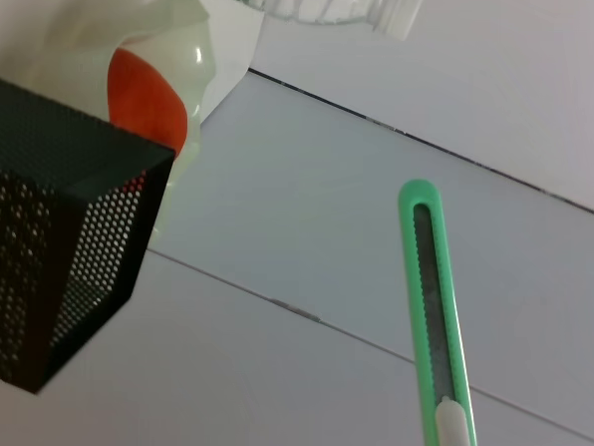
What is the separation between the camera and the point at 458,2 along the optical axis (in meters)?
0.762

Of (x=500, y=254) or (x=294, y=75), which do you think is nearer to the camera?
(x=500, y=254)

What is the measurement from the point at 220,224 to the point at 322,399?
0.207m

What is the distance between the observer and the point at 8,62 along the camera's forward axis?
0.992 feet

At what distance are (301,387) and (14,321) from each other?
33.1 cm

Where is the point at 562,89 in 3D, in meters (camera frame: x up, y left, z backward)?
(0.174, -0.345, -0.785)

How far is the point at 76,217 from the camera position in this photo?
172mm

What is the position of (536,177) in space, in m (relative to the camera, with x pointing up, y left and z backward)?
(0.065, -0.339, -0.854)

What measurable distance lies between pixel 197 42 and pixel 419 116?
49.5 cm

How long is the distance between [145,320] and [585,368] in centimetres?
43.2

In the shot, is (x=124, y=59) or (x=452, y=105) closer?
(x=124, y=59)

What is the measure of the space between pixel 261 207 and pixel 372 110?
0.974 feet

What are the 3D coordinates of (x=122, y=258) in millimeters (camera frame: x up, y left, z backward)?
(-15, 72, -252)

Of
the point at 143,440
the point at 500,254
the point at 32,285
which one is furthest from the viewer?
the point at 500,254

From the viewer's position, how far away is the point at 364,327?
0.558m

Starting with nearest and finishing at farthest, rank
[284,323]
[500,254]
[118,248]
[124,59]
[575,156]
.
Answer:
[118,248] < [124,59] < [284,323] < [500,254] < [575,156]

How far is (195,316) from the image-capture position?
20.12 inches

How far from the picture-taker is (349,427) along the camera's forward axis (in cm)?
47.4

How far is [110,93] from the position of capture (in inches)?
13.28

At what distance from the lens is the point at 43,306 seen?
0.183 metres

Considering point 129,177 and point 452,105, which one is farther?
point 452,105

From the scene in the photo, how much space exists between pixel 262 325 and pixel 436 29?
0.477 metres

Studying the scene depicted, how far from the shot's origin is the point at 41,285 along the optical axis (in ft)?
0.593
